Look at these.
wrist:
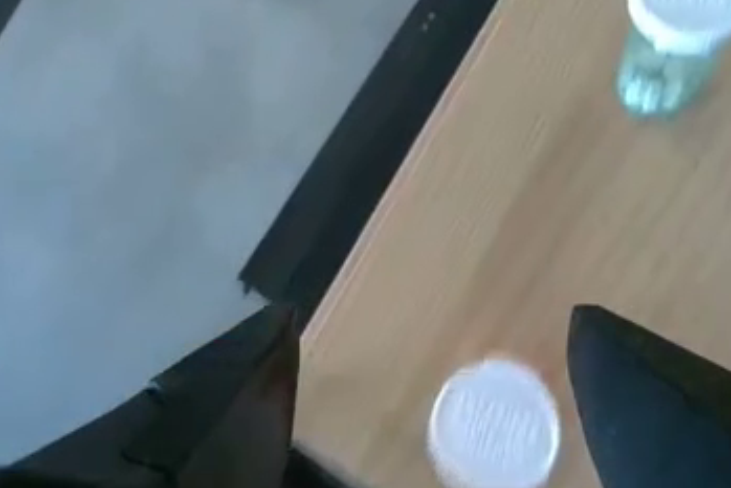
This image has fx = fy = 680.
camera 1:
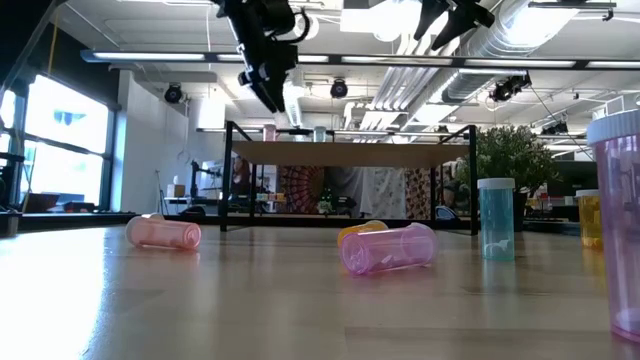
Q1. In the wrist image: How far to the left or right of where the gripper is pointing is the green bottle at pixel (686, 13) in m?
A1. right 0.052

